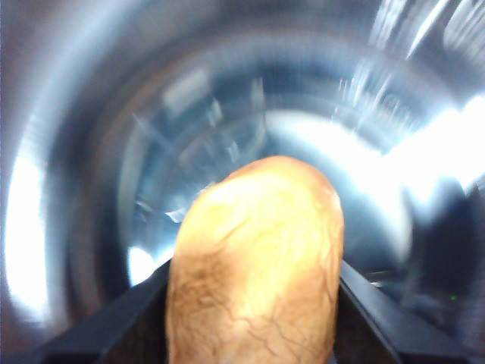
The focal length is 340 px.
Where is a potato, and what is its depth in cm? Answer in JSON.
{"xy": [255, 269], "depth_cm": 8.4}
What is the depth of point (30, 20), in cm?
10.4
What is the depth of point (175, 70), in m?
0.143
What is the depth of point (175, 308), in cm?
8.9
